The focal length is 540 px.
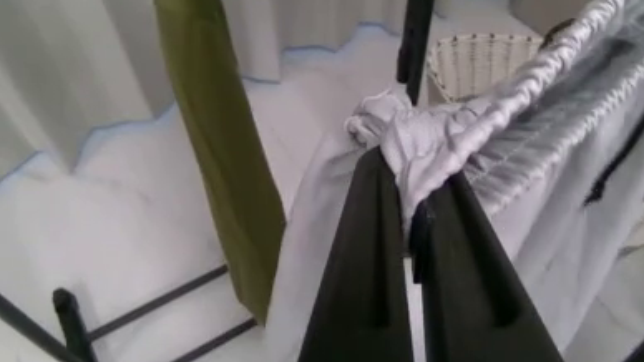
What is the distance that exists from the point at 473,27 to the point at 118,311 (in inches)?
51.96

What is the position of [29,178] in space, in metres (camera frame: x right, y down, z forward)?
(-0.713, -0.006, 1.356)

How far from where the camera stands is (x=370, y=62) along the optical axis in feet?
5.234

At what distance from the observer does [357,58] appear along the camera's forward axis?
1599 millimetres

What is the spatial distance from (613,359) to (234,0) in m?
1.164

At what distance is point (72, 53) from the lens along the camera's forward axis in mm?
1252

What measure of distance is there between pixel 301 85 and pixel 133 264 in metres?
0.659

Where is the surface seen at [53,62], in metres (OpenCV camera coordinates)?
(-0.599, -0.266, 1.237)

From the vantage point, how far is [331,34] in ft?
5.155

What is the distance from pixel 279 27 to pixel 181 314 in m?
0.767

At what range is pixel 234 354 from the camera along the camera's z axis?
1.089 m

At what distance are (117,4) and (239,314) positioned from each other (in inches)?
28.17

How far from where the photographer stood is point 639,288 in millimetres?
1149

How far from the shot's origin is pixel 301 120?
1459mm

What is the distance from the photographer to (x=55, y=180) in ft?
4.434

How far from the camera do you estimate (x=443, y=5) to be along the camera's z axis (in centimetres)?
170.0

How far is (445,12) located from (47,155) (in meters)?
1.235

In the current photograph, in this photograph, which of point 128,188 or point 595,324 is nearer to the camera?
point 595,324

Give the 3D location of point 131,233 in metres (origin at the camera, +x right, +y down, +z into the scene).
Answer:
(-0.433, 0.120, 1.265)
